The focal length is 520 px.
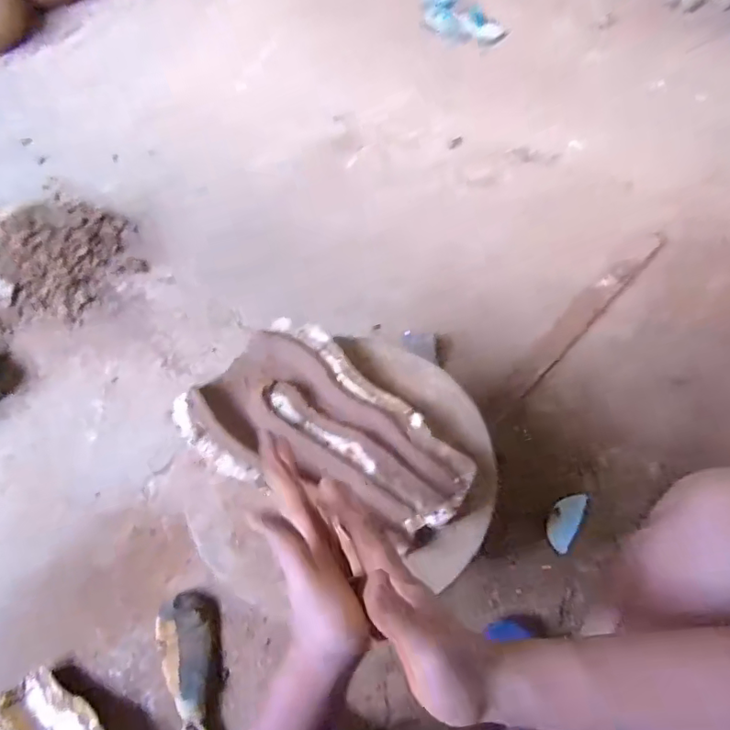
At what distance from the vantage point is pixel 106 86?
5.594 feet

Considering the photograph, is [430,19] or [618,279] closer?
[618,279]

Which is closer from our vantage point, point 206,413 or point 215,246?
point 206,413

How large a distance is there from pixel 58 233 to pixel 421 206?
3.285 ft

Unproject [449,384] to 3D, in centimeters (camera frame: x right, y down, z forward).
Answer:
(11.6, 3.1, 74.1)

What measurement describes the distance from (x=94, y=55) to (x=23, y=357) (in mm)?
1122

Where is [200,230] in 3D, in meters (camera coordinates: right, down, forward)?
(-0.489, -0.387, 1.574)

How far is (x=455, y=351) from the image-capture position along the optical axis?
170.4cm

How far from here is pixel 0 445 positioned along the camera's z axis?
0.98m

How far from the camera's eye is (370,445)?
62.6cm

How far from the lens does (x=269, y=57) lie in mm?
1703

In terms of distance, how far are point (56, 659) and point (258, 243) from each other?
125.0 centimetres

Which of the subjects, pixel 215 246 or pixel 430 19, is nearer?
pixel 215 246

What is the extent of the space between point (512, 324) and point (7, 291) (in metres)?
1.35

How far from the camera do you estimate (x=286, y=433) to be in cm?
63.4

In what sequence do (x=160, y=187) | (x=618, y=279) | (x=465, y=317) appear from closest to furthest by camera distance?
(x=618, y=279) → (x=160, y=187) → (x=465, y=317)

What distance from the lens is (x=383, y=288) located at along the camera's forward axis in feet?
5.70

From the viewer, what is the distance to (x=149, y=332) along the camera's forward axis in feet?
3.79

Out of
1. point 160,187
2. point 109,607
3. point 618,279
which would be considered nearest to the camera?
point 109,607

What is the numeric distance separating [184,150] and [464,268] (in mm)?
882

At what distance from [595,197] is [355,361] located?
1.05m

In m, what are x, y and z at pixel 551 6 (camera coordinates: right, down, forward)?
(0.612, -1.175, 1.988)

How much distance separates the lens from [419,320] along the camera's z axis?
174.1 centimetres
